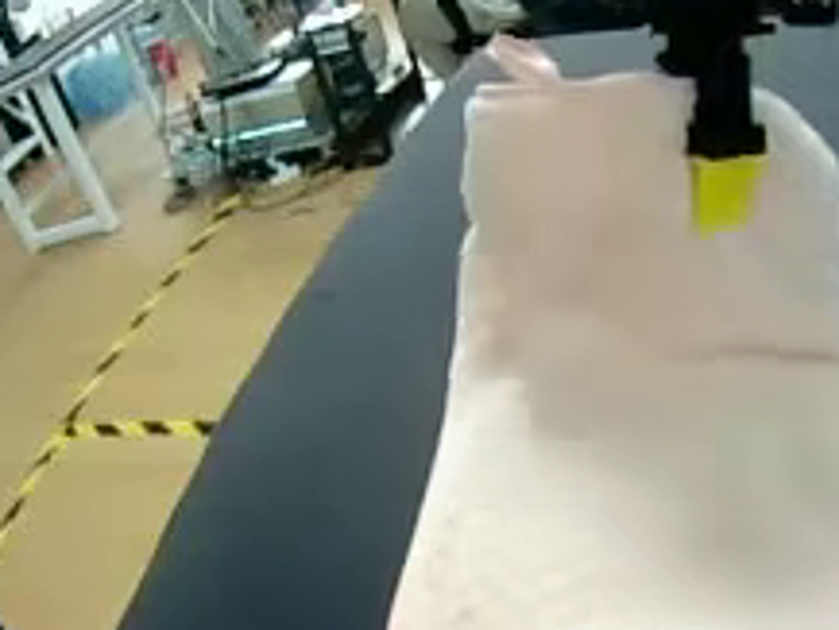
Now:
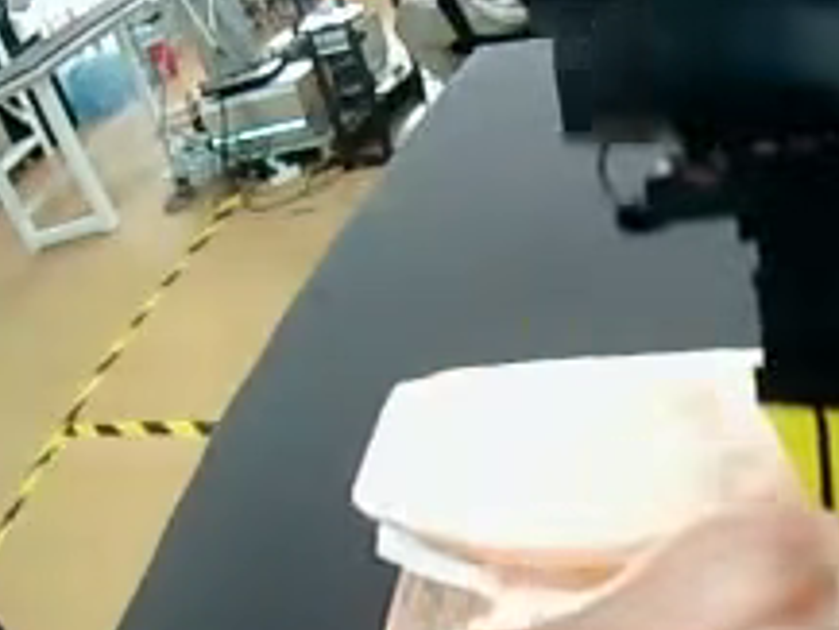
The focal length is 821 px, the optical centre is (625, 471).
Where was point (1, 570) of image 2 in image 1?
[2, 569]
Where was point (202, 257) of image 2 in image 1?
[202, 256]
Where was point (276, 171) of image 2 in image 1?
[276, 171]
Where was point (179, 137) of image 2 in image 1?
[179, 137]
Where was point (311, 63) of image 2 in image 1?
[311, 63]
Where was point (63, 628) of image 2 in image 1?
[63, 627]
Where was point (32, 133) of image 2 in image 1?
[32, 133]
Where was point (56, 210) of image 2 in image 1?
[56, 210]
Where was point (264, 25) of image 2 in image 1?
[264, 25]
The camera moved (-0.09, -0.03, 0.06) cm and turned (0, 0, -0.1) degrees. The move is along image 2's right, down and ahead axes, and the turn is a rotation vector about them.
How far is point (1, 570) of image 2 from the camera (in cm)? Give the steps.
Match in image 1: (2, 569)
Lens distortion: too large to triangulate
Depth ≈ 141.4 cm
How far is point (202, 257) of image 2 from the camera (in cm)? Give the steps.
Match in image 1: (202, 256)
Lens distortion: too large to triangulate
Depth ≈ 206.5 cm
